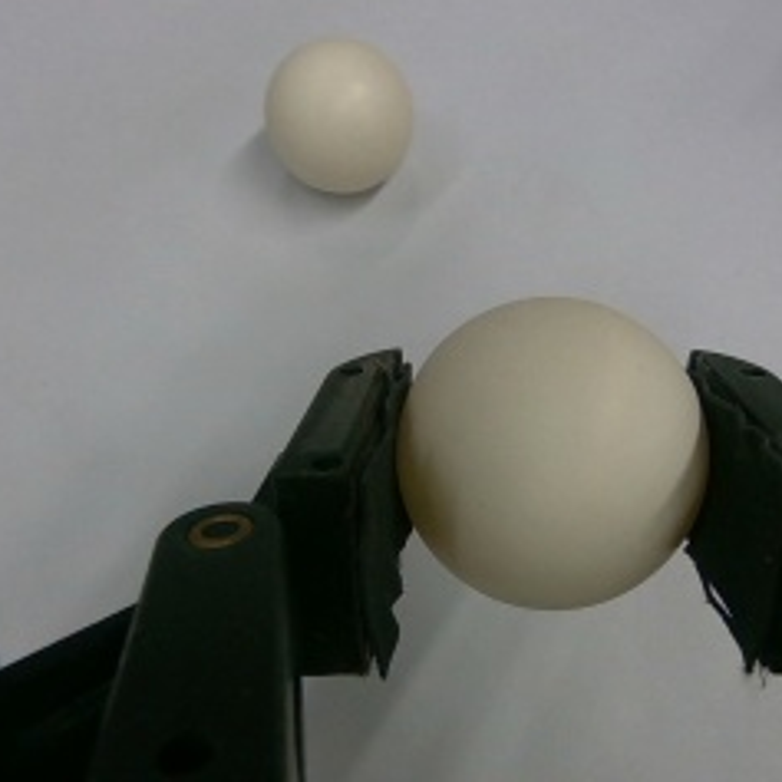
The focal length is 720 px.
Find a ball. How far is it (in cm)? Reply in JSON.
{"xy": [552, 433], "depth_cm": 7.0}
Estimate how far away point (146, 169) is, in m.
0.210
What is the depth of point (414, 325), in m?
0.197
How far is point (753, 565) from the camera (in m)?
0.069
